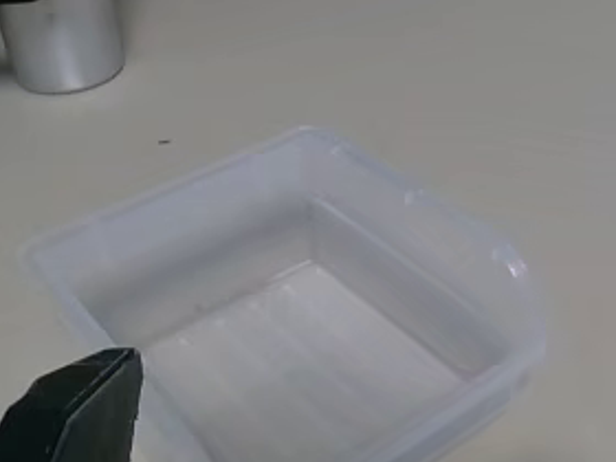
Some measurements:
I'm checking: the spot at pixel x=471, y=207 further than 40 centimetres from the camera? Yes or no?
No.
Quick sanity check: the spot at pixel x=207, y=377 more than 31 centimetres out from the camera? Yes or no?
No.
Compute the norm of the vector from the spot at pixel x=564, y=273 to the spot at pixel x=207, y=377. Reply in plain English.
The estimated distance from the spot at pixel x=207, y=377 to the spot at pixel x=564, y=273 is 11.2 centimetres.
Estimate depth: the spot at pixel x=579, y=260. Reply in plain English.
The spot at pixel x=579, y=260 appears at a camera distance of 26.8 centimetres.
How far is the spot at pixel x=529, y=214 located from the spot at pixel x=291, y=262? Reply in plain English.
Measured point to point, the spot at pixel x=529, y=214 and the spot at pixel x=291, y=262 are 8.2 centimetres apart.
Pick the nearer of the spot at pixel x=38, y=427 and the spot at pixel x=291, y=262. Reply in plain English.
Looking at the spot at pixel x=38, y=427 and the spot at pixel x=291, y=262, the camera sits closer to the spot at pixel x=38, y=427.
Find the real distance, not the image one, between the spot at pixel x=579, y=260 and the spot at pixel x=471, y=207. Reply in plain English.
Going straight from the spot at pixel x=579, y=260 to the spot at pixel x=471, y=207 covers 4.2 centimetres.
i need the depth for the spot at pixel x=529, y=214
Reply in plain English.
The depth of the spot at pixel x=529, y=214 is 28.8 centimetres.
